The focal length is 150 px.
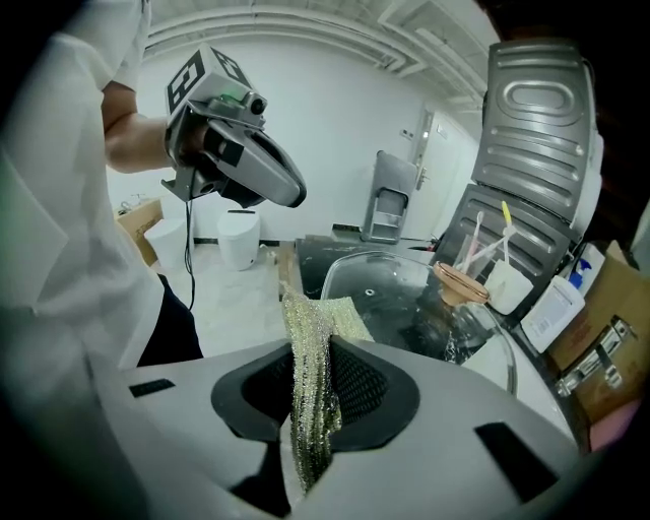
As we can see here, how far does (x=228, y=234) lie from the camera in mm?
1222

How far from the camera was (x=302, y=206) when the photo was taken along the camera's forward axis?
6.036 feet

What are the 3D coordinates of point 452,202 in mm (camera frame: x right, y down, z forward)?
(2367, -1041, 2219)

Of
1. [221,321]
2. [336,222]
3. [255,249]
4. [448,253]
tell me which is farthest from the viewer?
[336,222]

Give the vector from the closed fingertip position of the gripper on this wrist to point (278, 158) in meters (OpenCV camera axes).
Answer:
(-0.040, -0.160, 0.037)

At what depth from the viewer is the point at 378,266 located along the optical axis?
0.260 m

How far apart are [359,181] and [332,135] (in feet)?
2.101

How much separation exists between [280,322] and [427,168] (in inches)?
105.69

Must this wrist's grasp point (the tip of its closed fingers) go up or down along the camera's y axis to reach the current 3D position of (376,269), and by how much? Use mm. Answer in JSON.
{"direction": "up", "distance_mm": 36}

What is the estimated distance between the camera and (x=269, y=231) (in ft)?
6.246

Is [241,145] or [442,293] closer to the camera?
[241,145]

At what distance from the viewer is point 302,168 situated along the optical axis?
62.67 inches

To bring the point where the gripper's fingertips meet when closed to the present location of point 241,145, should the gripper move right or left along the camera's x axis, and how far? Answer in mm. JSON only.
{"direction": "left", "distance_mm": 54}

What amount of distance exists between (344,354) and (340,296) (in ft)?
0.327

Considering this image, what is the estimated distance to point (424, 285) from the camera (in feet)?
0.784

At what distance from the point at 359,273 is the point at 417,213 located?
257.5 cm

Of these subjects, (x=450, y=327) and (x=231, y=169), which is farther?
(x=450, y=327)

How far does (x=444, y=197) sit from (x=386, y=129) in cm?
155.0

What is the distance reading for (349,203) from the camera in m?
1.951

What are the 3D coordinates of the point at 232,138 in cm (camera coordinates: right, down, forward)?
(-6.9, -9.2, 8.9)

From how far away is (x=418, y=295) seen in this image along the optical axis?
215mm

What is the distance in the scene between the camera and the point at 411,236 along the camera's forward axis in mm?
2425

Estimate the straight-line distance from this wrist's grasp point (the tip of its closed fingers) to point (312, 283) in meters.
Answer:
0.094

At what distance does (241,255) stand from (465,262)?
5.187 feet

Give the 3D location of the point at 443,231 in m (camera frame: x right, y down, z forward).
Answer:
(2.364, -0.560, 2.537)

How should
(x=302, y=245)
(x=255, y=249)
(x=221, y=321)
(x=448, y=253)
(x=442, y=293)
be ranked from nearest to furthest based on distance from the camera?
(x=442, y=293) < (x=302, y=245) < (x=448, y=253) < (x=221, y=321) < (x=255, y=249)

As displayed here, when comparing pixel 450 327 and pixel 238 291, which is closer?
pixel 450 327
